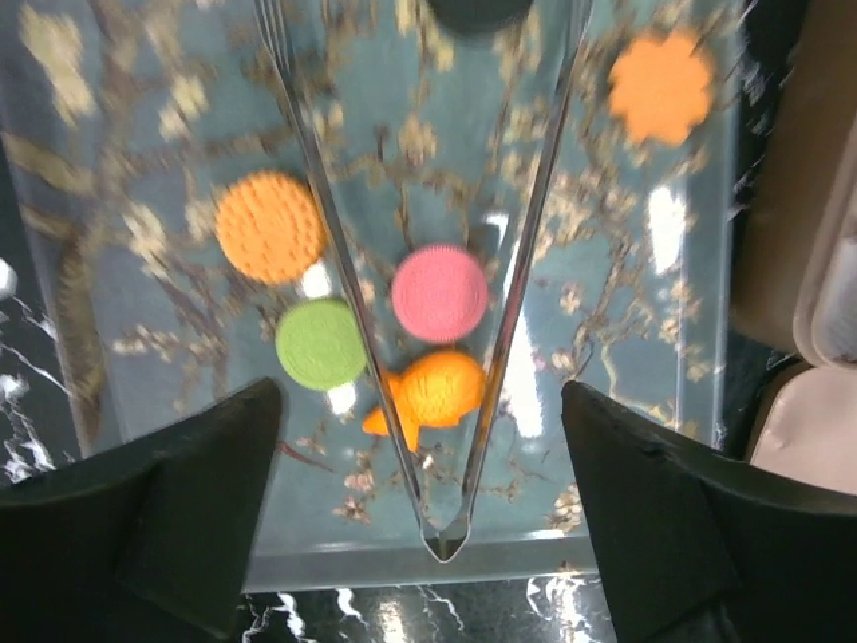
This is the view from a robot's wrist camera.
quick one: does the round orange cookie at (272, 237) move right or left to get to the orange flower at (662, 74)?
right

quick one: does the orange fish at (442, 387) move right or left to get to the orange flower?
right

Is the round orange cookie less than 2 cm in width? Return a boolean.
false

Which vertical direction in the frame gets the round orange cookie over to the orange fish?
down

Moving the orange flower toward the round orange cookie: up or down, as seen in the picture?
down

